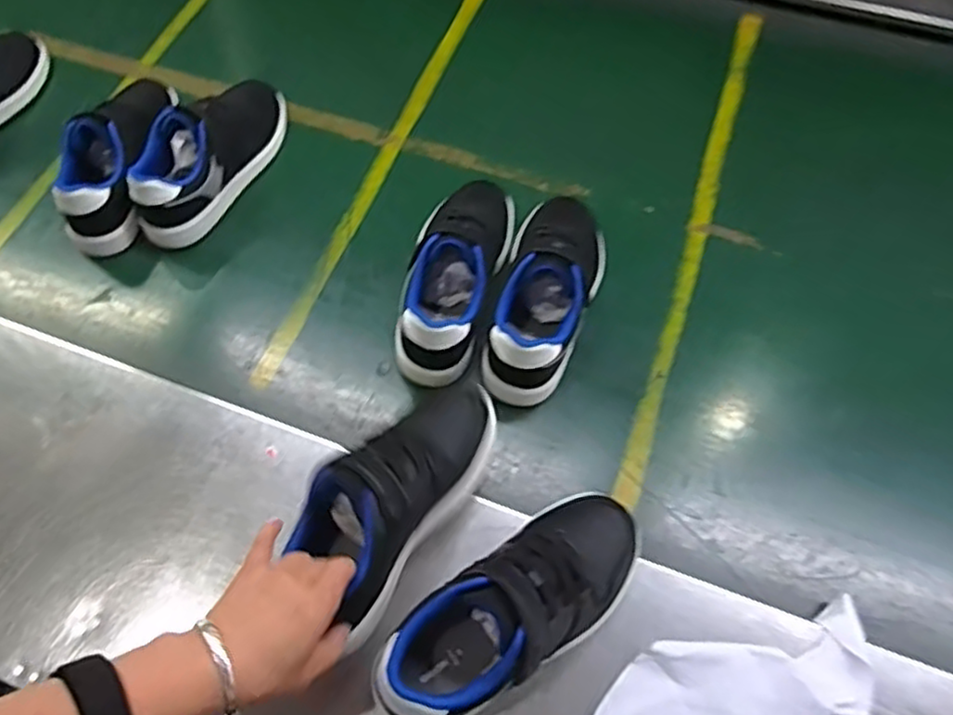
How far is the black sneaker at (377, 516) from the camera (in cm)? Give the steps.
Opposite edges: (492, 403), (333, 623)
Physical span across the view ≈ 20.1 cm
Apparent span = √((492 - 333)² + (623 - 403)²) = 271 px
Focal length ≈ 700 px
Depth = focal length · physical span / apparent span = 700 · 20.1 / 271 = 51.9 cm
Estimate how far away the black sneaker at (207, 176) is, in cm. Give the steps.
Opposite edges: (270, 85), (141, 232)
Physical span across the view ≈ 21.2 cm
Apparent span = √((270 - 141)² + (232 - 85)²) = 196 px
Depth = focal length · physical span / apparent span = 700 · 21.2 / 196 = 75.7 cm
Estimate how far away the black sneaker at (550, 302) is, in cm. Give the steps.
Opposite edges: (578, 199), (508, 406)
Physical span across the view ≈ 20.8 cm
Apparent span = √((578 - 508)² + (406 - 199)²) = 219 px
Depth = focal length · physical span / apparent span = 700 · 20.8 / 219 = 66.5 cm
